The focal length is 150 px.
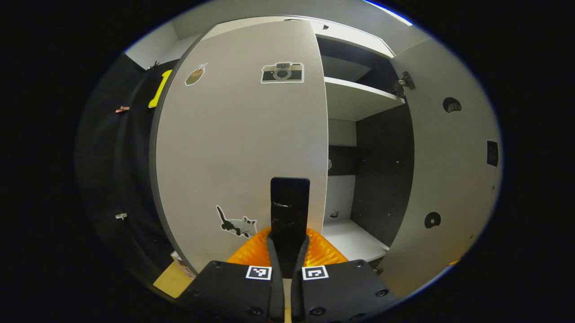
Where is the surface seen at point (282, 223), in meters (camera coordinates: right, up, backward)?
(-0.003, -0.057, -0.111)

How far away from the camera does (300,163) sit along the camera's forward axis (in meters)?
0.168

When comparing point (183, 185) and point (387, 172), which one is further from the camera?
point (387, 172)

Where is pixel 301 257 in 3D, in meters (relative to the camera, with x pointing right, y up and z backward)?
(0.010, -0.071, -0.076)

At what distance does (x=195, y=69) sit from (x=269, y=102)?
0.515 feet

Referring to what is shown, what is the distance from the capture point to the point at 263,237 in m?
0.114

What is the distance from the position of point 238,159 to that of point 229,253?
0.535 ft

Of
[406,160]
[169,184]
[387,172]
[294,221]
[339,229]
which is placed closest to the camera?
[294,221]

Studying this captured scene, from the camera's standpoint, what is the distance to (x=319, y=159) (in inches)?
6.64

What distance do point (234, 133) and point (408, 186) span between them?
373 mm

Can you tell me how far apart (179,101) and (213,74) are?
0.068 m

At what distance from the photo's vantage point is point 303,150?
16.8 centimetres

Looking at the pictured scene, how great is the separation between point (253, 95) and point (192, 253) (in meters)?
0.299

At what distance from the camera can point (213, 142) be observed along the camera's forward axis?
0.521 feet

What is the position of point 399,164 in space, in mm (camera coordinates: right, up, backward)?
(286, -3, -281)

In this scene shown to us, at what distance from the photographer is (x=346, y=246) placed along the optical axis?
312 millimetres

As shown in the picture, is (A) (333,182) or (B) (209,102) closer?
(B) (209,102)

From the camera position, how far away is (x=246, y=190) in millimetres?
164

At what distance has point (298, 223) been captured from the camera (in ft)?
0.367

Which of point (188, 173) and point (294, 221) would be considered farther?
point (188, 173)

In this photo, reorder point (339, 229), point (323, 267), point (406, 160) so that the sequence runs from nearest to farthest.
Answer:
point (323, 267) < point (406, 160) < point (339, 229)

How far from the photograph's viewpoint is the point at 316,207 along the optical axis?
17.0cm

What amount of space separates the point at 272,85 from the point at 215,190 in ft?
0.558
